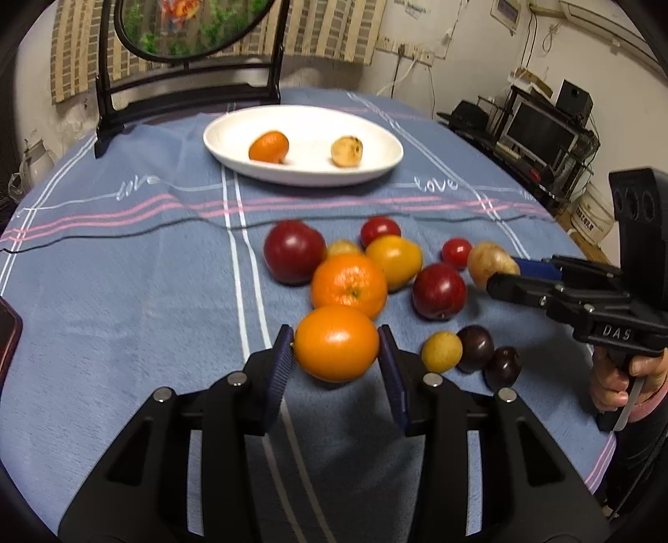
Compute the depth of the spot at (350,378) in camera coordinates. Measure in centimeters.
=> 10.5 centimeters
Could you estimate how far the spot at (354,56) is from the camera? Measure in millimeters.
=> 795 millimeters
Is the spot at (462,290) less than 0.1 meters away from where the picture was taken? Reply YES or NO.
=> NO
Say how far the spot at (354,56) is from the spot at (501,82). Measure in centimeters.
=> 109.6 centimeters
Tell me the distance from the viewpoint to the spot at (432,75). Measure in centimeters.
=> 101.6 centimeters
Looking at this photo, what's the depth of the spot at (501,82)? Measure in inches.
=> 42.4 inches
